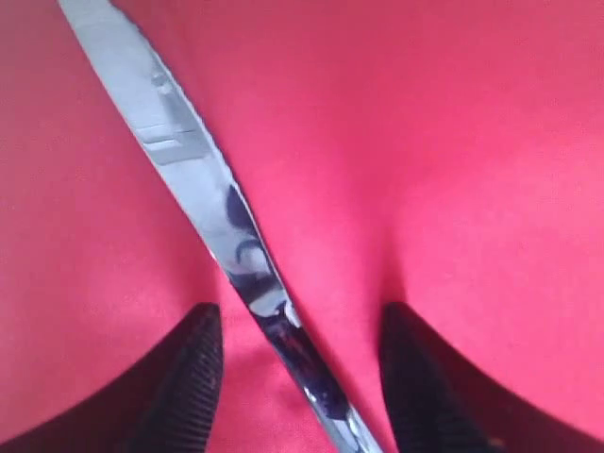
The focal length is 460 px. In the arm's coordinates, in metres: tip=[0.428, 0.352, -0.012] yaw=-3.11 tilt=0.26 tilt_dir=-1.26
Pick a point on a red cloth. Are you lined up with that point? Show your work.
Red cloth: pixel (411, 143)
Where the gripper would land: (306, 338)
Error right in the picture ≈ 0.026 m
Error up in the picture ≈ 0.050 m
Picture right, in the arm's axes = (cos(yaw), sin(yaw)) = (cos(-3.11), sin(-3.11)) = (-1.000, -0.032)
Picture up, in the arm's axes = (-sin(yaw), cos(yaw)) = (0.032, -1.000)
Move = error right × picture right + error up × picture up = 0.026 × (-1.000, -0.032) + 0.050 × (0.032, -1.000) = (-0.024, -0.051) m
Goal = tip + move = (0.428, 0.352) + (-0.024, -0.051) = (0.404, 0.301) m
Length of the move = √((-0.024)² + (-0.051)²) = 0.056 m
Lined up (within 0.02 m)? 0.056 ≥ 0.02, so no
